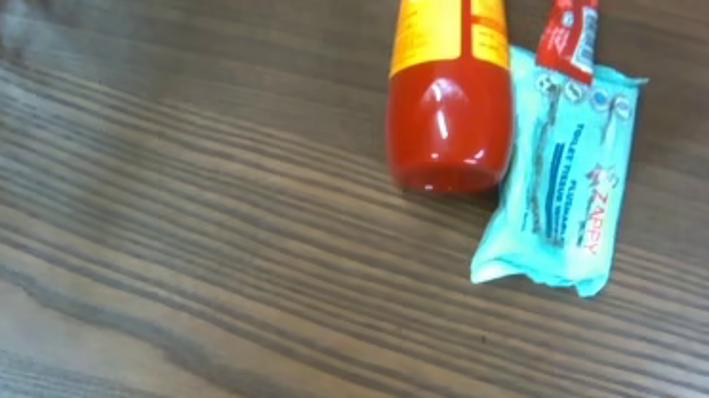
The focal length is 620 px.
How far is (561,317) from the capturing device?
34.6 centimetres

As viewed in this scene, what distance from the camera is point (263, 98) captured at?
33.8 cm

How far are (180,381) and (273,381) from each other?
0.05 m

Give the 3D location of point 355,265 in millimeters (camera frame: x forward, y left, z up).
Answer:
(334, 0, -36)

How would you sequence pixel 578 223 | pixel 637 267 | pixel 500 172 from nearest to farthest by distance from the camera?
1. pixel 500 172
2. pixel 578 223
3. pixel 637 267

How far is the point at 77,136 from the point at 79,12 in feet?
0.23

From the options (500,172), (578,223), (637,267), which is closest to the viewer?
(500,172)

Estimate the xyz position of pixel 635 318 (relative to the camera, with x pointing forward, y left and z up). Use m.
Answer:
(0.352, -0.151, -0.066)

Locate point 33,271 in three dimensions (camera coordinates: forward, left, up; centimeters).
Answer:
(30.8, 17.0, -3.8)

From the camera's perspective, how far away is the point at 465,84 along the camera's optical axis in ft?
0.96

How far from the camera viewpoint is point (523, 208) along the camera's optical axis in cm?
31.6

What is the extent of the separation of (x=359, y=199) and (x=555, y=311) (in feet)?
0.40

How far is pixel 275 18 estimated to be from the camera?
13.58 inches

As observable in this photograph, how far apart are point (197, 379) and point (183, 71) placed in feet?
0.55

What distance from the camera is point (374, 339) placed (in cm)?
33.0

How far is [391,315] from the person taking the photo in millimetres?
333

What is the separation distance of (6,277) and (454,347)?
0.24 m

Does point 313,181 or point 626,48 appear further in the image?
point 626,48

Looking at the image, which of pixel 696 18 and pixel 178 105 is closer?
pixel 178 105

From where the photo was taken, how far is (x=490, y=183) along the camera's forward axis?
0.31 metres

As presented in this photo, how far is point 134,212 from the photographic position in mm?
320

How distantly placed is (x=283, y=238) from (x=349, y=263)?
38mm

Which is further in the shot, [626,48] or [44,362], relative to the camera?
[626,48]
